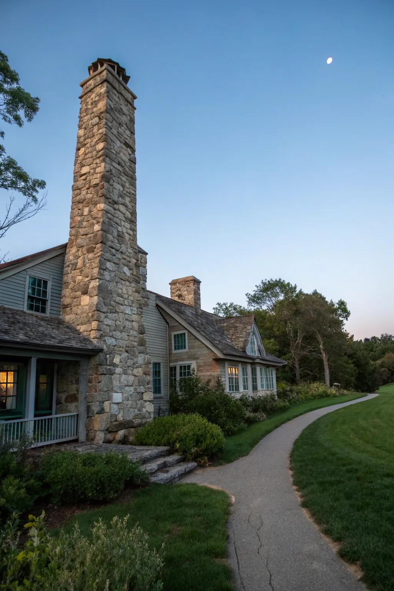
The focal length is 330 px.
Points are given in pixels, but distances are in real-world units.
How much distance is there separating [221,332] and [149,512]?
50.4 ft

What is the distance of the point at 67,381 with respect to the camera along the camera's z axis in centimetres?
975

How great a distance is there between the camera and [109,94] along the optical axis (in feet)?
37.2

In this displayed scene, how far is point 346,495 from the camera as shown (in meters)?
5.35

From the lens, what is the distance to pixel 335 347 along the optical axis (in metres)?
35.6

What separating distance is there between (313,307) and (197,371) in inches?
912

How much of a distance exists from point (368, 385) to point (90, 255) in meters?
41.2

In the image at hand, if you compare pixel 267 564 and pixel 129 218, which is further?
pixel 129 218

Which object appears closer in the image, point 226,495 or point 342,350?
point 226,495

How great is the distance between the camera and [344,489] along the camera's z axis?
5544 mm

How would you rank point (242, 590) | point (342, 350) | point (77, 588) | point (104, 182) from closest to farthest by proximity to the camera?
1. point (77, 588)
2. point (242, 590)
3. point (104, 182)
4. point (342, 350)

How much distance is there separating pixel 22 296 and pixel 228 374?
34.1ft

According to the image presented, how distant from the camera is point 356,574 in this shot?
339cm

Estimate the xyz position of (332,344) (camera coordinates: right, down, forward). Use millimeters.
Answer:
(14608, 5339, 35396)

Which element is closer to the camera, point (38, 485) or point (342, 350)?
point (38, 485)

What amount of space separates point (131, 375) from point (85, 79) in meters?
10.7

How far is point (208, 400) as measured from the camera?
1255 cm

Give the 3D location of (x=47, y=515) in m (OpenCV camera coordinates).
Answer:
(-2.37, 3.48, 5.19)

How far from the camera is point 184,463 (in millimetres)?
7916

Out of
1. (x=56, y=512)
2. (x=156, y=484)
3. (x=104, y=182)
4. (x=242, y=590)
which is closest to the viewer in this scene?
(x=242, y=590)

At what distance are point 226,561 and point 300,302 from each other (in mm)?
36280

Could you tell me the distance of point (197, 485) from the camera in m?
6.42

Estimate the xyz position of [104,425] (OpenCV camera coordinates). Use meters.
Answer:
(-2.56, 3.60, 9.06)
